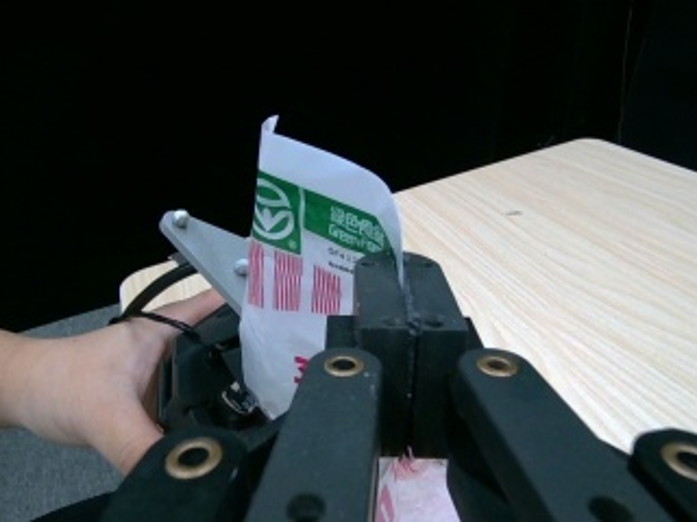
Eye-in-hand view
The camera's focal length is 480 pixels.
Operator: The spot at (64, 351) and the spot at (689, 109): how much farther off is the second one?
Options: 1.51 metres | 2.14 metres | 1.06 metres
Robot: 1.06 metres
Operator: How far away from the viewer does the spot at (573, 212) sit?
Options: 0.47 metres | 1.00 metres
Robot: 0.47 metres
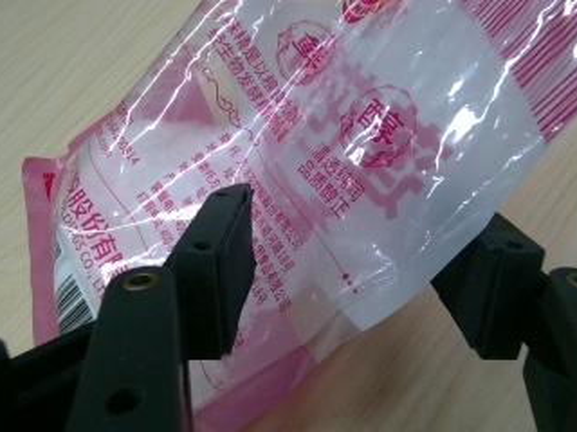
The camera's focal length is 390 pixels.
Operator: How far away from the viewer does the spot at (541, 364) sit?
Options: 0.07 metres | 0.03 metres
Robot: 0.07 metres
